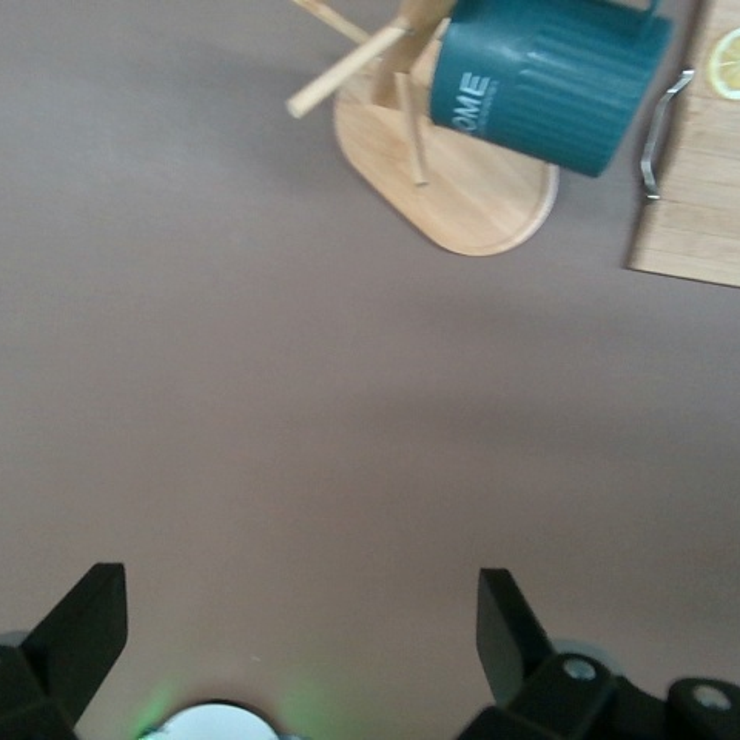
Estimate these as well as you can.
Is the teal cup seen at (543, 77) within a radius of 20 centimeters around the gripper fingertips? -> no
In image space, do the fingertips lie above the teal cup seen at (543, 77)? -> no
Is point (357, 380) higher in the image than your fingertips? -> yes
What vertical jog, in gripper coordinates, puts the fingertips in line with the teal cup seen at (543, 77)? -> up by 19.2 centimeters
